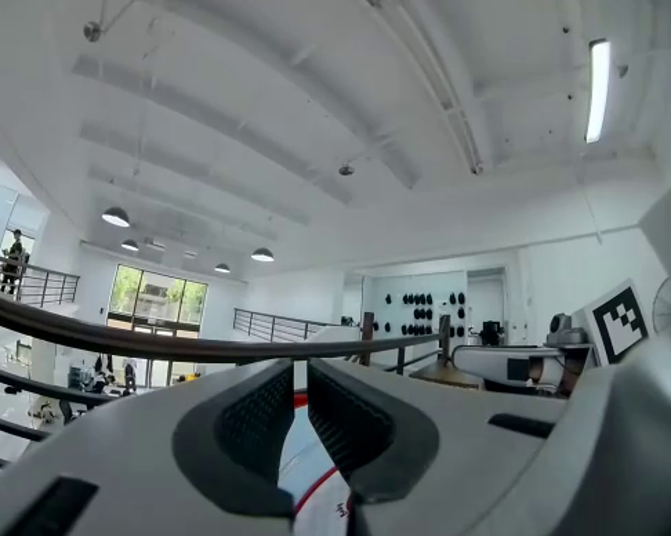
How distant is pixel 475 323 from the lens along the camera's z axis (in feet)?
16.750

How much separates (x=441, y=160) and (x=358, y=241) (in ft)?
7.602

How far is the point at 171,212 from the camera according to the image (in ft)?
15.804

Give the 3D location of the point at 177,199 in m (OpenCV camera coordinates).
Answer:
(-4.158, -1.804, 4.404)

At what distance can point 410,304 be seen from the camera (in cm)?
559.2

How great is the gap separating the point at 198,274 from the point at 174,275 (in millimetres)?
937

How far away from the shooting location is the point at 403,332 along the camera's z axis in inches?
218.90

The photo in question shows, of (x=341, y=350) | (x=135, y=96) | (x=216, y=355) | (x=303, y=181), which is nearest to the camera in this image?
(x=216, y=355)

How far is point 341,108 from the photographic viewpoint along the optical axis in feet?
7.785

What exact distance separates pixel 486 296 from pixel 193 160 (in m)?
7.630

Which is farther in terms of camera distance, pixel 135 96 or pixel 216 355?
pixel 135 96

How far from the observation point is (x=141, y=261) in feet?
17.749

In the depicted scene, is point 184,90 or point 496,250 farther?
point 496,250

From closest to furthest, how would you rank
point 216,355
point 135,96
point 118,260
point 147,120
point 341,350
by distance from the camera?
point 216,355 → point 341,350 → point 135,96 → point 147,120 → point 118,260

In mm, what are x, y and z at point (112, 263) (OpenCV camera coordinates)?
(-7706, -43, 4869)

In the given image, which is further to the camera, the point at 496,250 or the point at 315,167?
the point at 315,167

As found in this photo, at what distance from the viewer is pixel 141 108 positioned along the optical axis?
6.240 feet

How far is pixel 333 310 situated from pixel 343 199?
2629 mm

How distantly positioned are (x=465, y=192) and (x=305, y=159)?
2.951 meters

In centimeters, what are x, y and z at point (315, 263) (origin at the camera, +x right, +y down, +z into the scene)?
(-51.9, -12.4, 542.3)

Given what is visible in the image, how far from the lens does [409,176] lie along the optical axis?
374.7cm

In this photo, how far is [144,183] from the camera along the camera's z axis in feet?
11.979

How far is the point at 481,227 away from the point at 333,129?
9.175 ft
